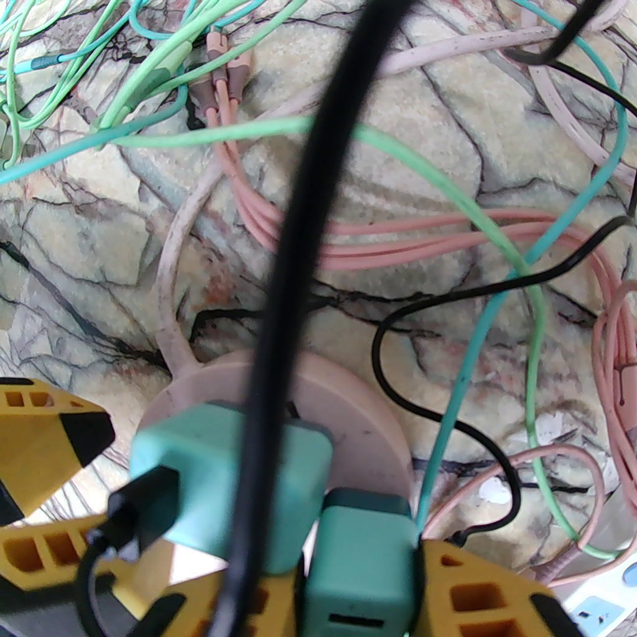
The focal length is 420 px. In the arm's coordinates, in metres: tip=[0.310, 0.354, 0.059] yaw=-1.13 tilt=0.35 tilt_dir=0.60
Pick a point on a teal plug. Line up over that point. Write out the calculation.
Teal plug: pixel (361, 589)
Spot straight below the gripper: (368, 530)
Error right in the image ≈ 0.000 m
Error up in the image ≈ 0.001 m
Image right, in the arm's axes = (cos(yaw), sin(yaw)) = (cos(-1.13), sin(-1.13)) = (0.427, -0.904)
Image up, in the arm's axes = (-sin(yaw), cos(yaw)) = (0.904, 0.427)
Move = error right · image right + error up · image up = 0.000 · (0.427, -0.904) + 0.001 · (0.904, 0.427) = (0.001, 0.000) m
Target = tip + move = (0.310, 0.354) + (0.001, 0.000) = (0.311, 0.354) m
Distance to move = √(0.001² + 0.000²) = 0.001 m
Lined up to begin with (within 0.02 m)? 0.001 < 0.02, so yes
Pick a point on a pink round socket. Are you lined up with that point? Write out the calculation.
Pink round socket: pixel (371, 458)
Spot straight below the gripper: (368, 530)
Error right in the image ≈ 0.000 m
Error up in the image ≈ 0.007 m
Image right, in the arm's axes = (cos(yaw), sin(yaw)) = (cos(-1.13), sin(-1.13)) = (0.427, -0.904)
Image up, in the arm's axes = (-sin(yaw), cos(yaw)) = (0.904, 0.427)
Move = error right · image right + error up · image up = 0.000 · (0.427, -0.904) + 0.007 · (0.904, 0.427) = (0.006, 0.003) m
Target = tip + move = (0.310, 0.354) + (0.006, 0.003) = (0.316, 0.357) m
Distance to move = √(0.006² + 0.003²) = 0.007 m
Lined up (within 0.02 m)? 0.007 < 0.02, so yes
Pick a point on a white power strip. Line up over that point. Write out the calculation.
White power strip: pixel (598, 602)
Spot straight below the gripper: (368, 530)
Error right in the image ≈ 0.096 m
Error up in the image ≈ -0.073 m
Image right, in the arm's axes = (cos(yaw), sin(yaw)) = (cos(-1.13), sin(-1.13)) = (0.427, -0.904)
Image up, in the arm's axes = (-sin(yaw), cos(yaw)) = (0.904, 0.427)
Move = error right · image right + error up · image up = 0.096 · (0.427, -0.904) + (-0.073) · (0.904, 0.427) = (-0.025, -0.118) m
Target = tip + move = (0.310, 0.354) + (-0.025, -0.118) = (0.285, 0.236) m
Distance to move = √((-0.025)² + (-0.118)²) = 0.121 m
Lined up to begin with (within 0.02 m)? 0.121 ≥ 0.02, so no
